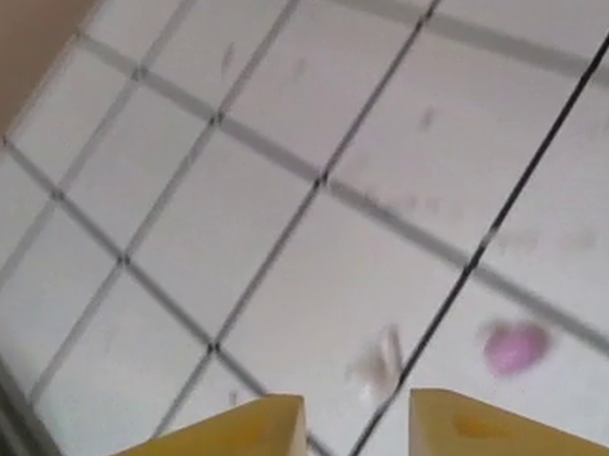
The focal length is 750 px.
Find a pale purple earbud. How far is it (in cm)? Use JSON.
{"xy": [515, 347], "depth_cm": 29.0}
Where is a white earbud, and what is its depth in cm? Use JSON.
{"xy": [381, 360], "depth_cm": 32.0}
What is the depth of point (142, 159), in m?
0.474
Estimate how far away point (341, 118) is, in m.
0.395
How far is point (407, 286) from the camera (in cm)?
32.9
